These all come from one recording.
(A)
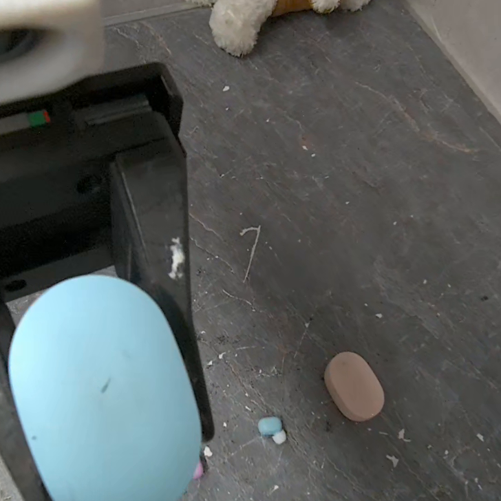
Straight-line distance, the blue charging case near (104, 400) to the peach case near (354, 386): thirty-five centimetres.
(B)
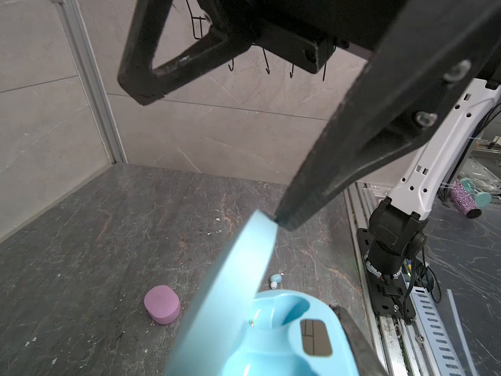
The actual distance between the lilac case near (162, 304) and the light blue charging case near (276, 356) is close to thirty-seven centimetres.
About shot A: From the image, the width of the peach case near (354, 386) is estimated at five centimetres.
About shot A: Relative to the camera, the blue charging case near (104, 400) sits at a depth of eleven centimetres.
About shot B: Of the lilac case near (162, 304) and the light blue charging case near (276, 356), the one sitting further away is the lilac case.
